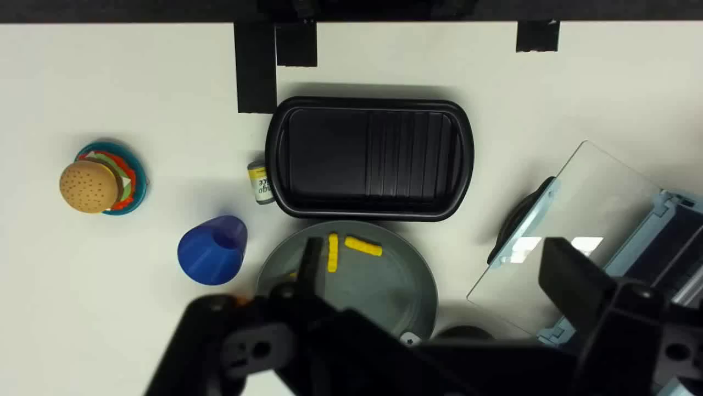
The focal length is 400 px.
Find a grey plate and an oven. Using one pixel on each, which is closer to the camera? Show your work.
Grey plate: at (378, 284), depth ≈ 58.1 cm
Oven: at (662, 250), depth ≈ 49.2 cm
Depths: 49.2 < 58.1
Answer: oven
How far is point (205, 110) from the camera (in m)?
0.521
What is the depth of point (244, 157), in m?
0.538
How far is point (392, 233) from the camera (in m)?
0.530
